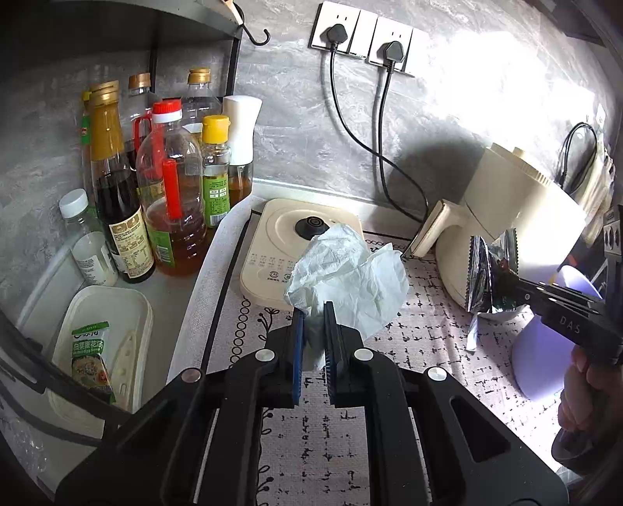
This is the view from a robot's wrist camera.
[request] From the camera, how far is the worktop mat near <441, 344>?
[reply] 28.0 cm.
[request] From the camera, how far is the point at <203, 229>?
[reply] 28.5 cm.
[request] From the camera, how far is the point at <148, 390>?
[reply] 16.8 cm.
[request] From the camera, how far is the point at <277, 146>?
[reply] 38.2 cm.
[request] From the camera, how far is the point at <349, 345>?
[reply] 8.5 cm.
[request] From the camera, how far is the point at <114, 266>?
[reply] 23.8 cm.
